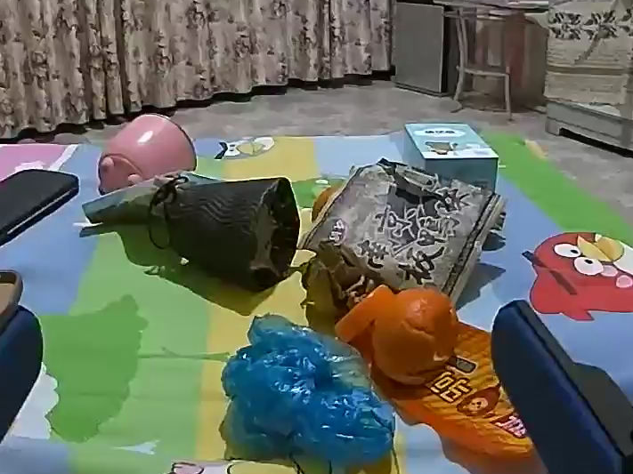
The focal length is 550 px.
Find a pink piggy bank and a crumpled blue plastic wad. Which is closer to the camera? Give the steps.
Pink piggy bank: pixel (144, 151), depth ~ 47.7 cm
Crumpled blue plastic wad: pixel (304, 391), depth ~ 21.4 cm
Compare the depths: 21.4 < 47.7
Closer: crumpled blue plastic wad
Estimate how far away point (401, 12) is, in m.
3.040
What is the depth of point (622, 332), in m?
0.278
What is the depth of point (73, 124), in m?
2.511
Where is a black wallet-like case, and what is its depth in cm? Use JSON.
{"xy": [6, 209], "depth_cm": 46.3}
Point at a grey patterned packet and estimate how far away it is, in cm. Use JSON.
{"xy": [407, 236], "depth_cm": 36.7}
